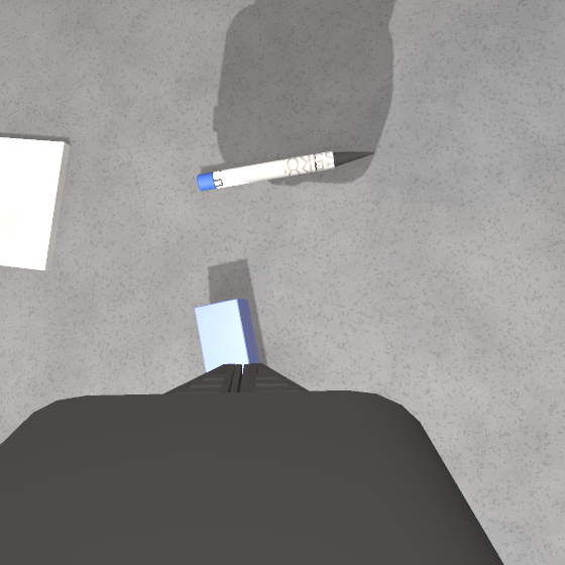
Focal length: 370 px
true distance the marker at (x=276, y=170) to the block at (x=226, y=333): 11.8 centimetres
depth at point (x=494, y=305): 25.0 centimetres
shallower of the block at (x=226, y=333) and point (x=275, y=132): the block at (x=226, y=333)
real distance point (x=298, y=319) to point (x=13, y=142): 26.1 centimetres
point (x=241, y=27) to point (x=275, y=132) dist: 8.7 centimetres
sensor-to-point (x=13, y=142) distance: 29.1 centimetres
